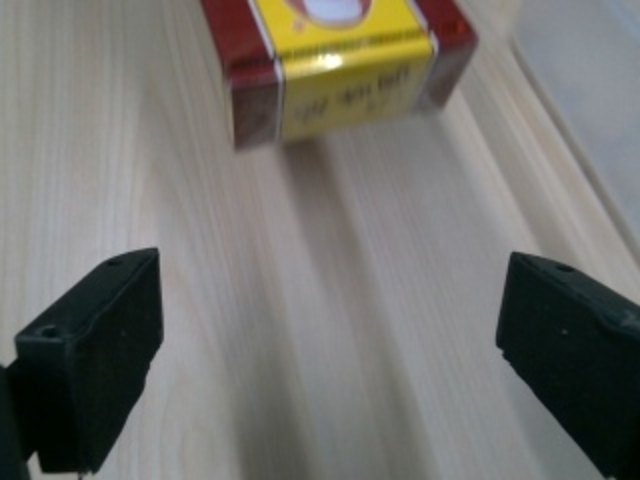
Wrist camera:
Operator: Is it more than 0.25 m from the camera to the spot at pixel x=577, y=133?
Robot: No
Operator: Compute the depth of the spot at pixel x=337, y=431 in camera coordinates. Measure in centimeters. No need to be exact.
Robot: The spot at pixel x=337, y=431 sits about 13 cm away.
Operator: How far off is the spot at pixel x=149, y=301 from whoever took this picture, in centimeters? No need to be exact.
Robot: 8 cm, roughly.
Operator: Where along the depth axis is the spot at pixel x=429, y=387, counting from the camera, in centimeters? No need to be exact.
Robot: The spot at pixel x=429, y=387 sits about 14 cm away.
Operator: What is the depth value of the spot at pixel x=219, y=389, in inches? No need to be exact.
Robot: 5 in, roughly.
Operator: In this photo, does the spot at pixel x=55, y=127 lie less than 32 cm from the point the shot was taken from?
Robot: Yes
